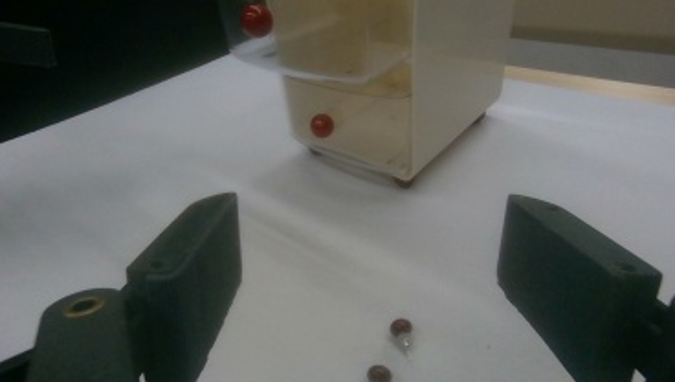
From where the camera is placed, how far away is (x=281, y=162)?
36.2 cm

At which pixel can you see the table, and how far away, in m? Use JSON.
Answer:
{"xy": [83, 182], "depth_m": 0.368}

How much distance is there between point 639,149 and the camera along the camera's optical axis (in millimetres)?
326

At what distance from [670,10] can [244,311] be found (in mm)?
1451

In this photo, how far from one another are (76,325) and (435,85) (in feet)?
0.840

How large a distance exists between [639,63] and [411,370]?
147.0 cm

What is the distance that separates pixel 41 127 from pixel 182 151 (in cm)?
25.9

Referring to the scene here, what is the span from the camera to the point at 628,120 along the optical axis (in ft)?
1.188

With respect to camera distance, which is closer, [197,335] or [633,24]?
[197,335]

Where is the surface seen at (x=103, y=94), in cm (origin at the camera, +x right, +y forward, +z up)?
(-33.0, 55.6, 13.6)

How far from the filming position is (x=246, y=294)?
0.243m

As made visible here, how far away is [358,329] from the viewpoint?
0.217 metres

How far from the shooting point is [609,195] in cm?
28.6

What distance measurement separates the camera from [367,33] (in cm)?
20.0

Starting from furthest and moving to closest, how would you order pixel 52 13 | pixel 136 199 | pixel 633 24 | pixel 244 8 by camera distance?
pixel 633 24 > pixel 52 13 > pixel 136 199 > pixel 244 8

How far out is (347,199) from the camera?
309 millimetres

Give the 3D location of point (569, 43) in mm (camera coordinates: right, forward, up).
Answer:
(790, 1356, 503)

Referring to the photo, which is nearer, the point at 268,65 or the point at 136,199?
the point at 268,65
